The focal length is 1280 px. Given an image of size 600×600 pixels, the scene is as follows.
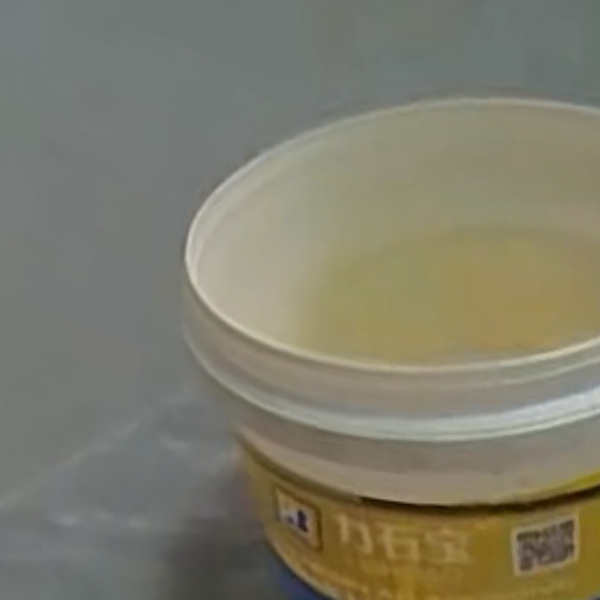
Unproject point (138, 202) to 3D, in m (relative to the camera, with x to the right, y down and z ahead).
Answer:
(-0.095, -0.057, 0.792)

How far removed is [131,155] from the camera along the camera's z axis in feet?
2.62

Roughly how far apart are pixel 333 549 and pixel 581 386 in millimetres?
155

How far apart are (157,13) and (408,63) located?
0.21m

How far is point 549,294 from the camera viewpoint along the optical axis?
0.75 meters

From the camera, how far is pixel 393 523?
0.56m

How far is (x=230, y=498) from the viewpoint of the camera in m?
0.83

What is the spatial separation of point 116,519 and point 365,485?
325mm

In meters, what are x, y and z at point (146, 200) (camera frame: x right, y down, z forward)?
(-0.090, -0.059, 0.794)

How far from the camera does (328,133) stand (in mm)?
695

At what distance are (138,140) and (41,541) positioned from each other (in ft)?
0.84

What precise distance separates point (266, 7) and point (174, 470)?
1.102 ft

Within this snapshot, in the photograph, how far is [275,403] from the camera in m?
0.55

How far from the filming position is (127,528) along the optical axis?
2.682 ft

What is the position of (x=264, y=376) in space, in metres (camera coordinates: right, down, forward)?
(-0.015, 0.032, 0.550)

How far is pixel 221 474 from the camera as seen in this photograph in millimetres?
859

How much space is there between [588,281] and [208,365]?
0.27 meters

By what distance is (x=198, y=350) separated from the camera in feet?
1.88
